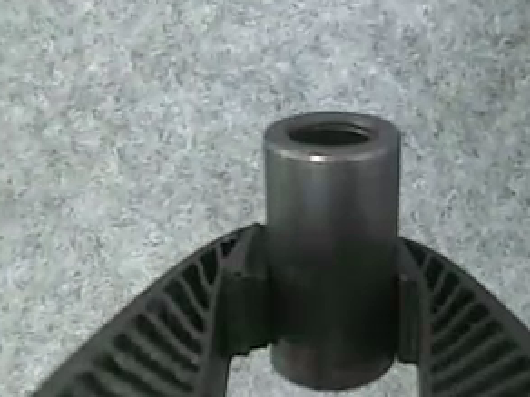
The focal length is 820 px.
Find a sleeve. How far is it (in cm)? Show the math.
Pixel: (329, 213)
Edges: (332, 113), (332, 388)
Size in pixels = 388 - 113 = 275 px
Physical size ≈ 4.2 cm
Depth = focal length · physical size / size in pixels = 820 · 4.2 / 275 = 12.5 cm
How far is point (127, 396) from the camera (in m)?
0.092
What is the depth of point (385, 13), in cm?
23.3
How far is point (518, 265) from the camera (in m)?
0.214
